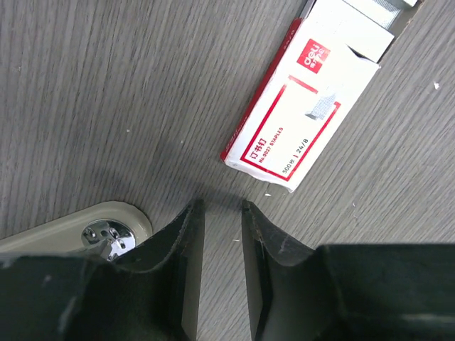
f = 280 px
| gap fingertips the red-and-white printed box near (315, 79) | 3 inches. |
